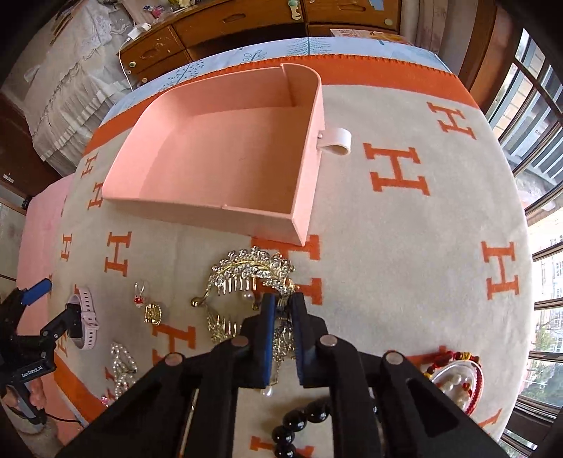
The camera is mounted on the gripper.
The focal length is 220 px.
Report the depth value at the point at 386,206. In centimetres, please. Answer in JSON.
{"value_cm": 13}
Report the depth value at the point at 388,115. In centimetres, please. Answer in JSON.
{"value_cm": 15}
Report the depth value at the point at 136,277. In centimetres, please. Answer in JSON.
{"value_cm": 16}
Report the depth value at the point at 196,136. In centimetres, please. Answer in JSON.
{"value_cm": 18}
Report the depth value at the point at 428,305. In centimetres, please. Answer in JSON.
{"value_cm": 11}
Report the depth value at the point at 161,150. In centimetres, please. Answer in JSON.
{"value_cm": 19}
